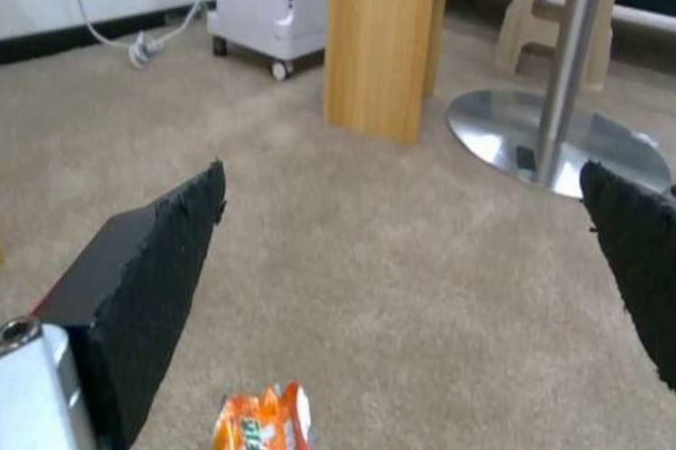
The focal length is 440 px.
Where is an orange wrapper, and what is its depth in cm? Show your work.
Position in the image: (262, 428)
Opposite edges: (214, 428), (311, 424)
Size in the image = √((311 − 214)² + (428 − 424)²) = 97 px
Actual size ≈ 8.9 cm
Distance = focal length × actual size ÷ size in the image = 440 × 8.9 ÷ 97 = 40.4 cm
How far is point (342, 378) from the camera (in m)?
0.52
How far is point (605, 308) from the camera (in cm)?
66.0
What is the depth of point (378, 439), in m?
0.46
